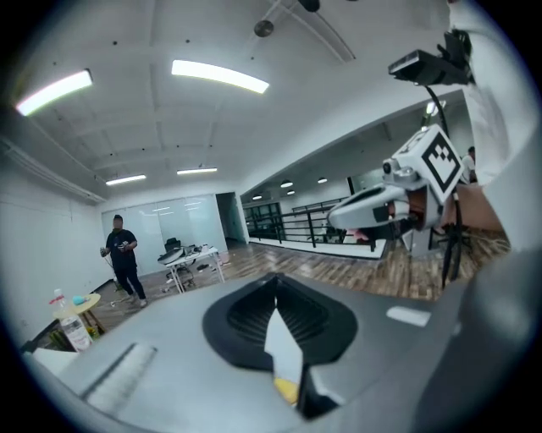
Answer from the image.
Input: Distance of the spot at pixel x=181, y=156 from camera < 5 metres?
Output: yep
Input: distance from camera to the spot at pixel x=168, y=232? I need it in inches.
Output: 141.6 inches
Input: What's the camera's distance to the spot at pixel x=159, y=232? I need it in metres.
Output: 3.413 metres
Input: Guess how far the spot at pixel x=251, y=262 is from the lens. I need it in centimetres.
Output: 302.5 centimetres
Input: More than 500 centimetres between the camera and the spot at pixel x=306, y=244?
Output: nope
